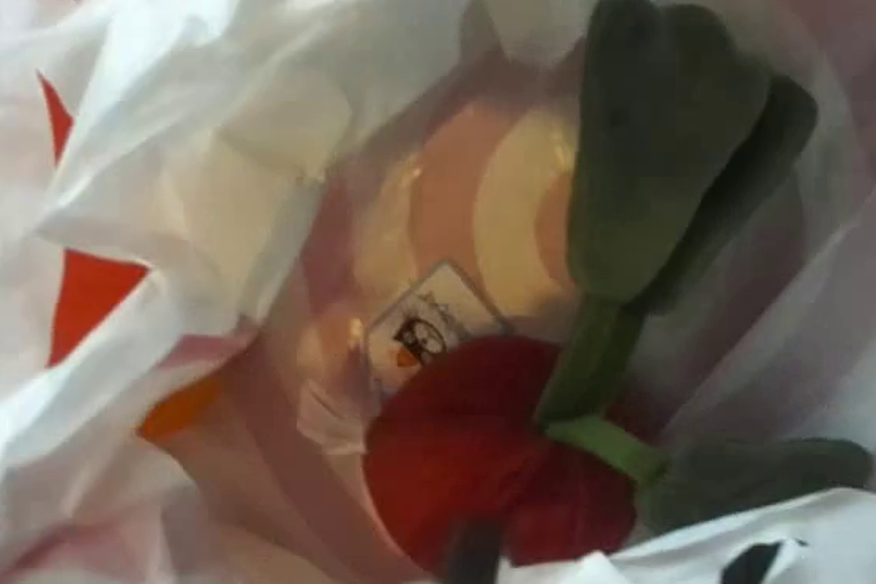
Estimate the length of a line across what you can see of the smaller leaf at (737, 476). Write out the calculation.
Actual size ~ 6.7 cm
Endpoints: (641, 498), (863, 448)
Apparent size = sqrt((863 - 641)**2 + (498 - 448)**2) = 228 px
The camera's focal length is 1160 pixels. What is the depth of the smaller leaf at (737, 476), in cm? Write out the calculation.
Depth = focal length * actual size / apparent size = 1160 * 6.7 / 228 = 34.1 cm
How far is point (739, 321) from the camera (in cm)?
35.9
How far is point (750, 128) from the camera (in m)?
0.320
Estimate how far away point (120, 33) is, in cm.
26.1
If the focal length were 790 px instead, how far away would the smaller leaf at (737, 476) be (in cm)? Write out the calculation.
Depth = focal length * actual size / apparent size = 790 * 6.7 / 228 = 23.2 cm
